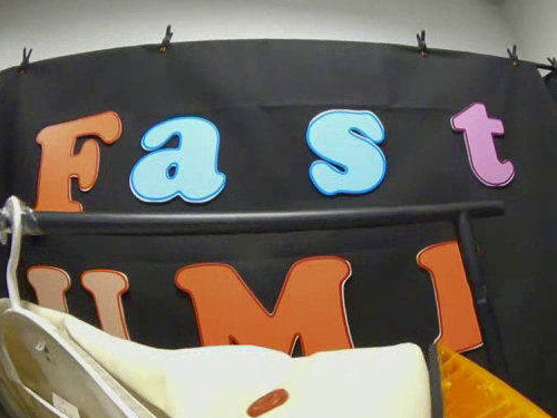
From the camera's point of view, is pixel [296, 15] or pixel [233, 138] farther away? Format: JSON
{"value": "pixel [296, 15]"}
how far pixel [267, 271] from pixel [499, 35]
(in feet) Format: JSON
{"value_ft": 7.7}
Along the viewing direction, how far away is pixel [452, 10]? (in feet) Format: JSON
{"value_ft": 6.1}
